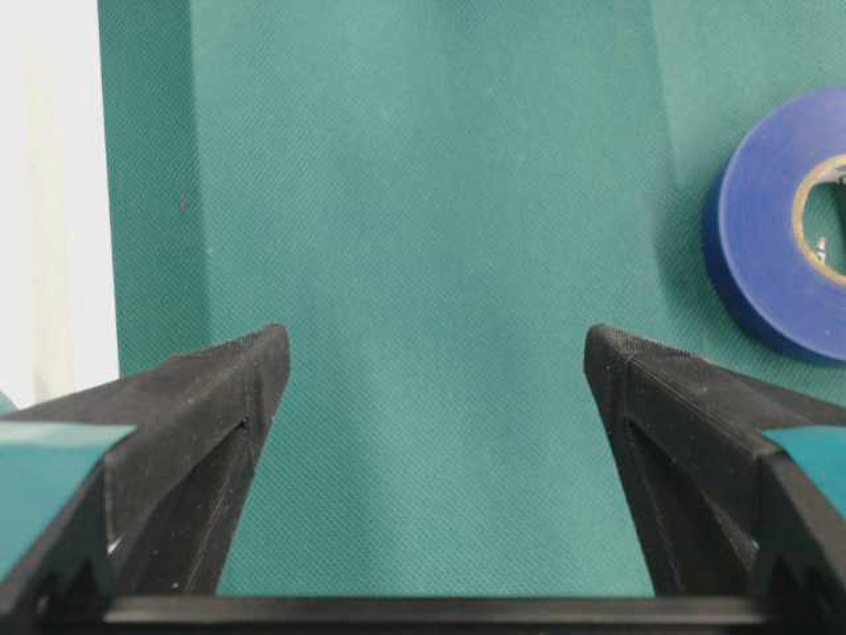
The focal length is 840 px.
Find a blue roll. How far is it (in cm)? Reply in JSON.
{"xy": [776, 287], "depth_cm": 21.8}
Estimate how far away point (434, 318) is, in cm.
24.0
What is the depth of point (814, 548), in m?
0.083
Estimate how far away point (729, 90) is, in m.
0.245
